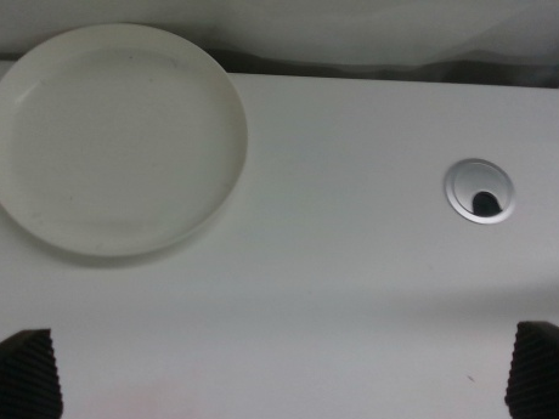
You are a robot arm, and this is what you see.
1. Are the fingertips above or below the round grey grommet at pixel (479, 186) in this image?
Below.
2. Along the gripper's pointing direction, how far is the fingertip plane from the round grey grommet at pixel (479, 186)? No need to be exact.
31 centimetres.
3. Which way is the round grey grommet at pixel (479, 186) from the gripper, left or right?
Right.
